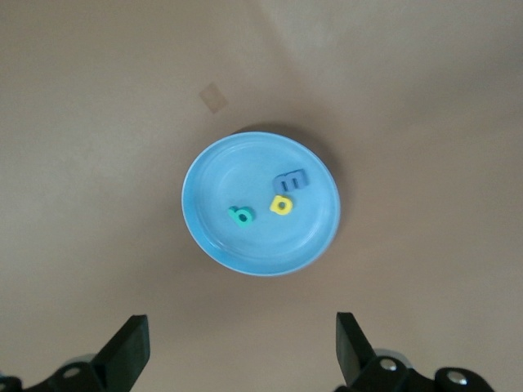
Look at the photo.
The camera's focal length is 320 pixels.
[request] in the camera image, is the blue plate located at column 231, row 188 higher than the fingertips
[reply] yes
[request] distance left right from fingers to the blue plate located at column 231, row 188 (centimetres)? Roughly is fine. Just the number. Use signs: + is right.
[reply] -3
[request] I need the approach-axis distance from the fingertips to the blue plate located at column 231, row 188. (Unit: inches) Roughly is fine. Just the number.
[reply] 10
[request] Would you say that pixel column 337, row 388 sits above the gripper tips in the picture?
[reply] no
